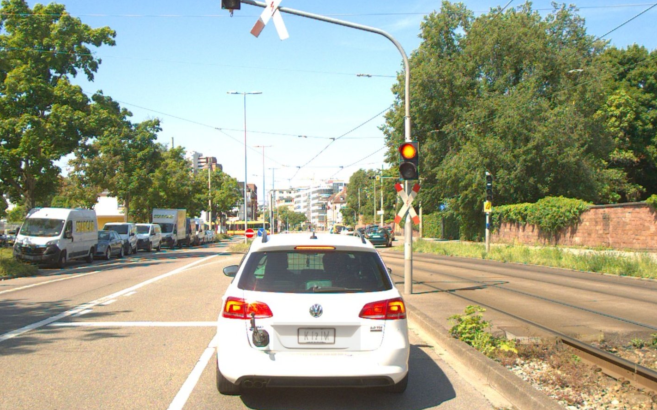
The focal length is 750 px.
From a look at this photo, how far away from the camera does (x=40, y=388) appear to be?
701cm

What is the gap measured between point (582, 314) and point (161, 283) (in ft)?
39.9

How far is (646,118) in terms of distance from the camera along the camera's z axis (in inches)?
3158

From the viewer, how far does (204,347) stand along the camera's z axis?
31.0 feet

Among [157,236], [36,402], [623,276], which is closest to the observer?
[36,402]

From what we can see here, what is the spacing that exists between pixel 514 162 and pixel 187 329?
5093cm

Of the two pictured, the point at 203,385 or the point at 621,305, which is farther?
the point at 621,305

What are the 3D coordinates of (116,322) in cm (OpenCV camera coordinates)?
(-346, 182, 1201)

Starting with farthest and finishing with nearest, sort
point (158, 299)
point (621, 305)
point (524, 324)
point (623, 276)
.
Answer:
point (623, 276)
point (158, 299)
point (621, 305)
point (524, 324)

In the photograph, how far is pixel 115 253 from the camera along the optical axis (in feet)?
130

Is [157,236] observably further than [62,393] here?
Yes

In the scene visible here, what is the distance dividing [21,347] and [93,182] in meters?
39.8

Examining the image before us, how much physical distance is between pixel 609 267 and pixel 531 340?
1220 cm

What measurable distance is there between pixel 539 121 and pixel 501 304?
4216 centimetres

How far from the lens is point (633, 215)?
32.4 meters

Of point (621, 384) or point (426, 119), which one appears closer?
point (621, 384)

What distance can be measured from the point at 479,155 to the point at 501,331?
45.4 m

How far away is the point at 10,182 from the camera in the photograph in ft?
120

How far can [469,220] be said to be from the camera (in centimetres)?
5641

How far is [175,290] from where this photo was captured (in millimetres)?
18403

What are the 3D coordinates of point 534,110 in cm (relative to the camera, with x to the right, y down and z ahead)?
(1457, -632, 5329)

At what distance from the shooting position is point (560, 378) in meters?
7.45

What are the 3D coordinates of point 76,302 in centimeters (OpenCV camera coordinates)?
(-523, 192, 1530)
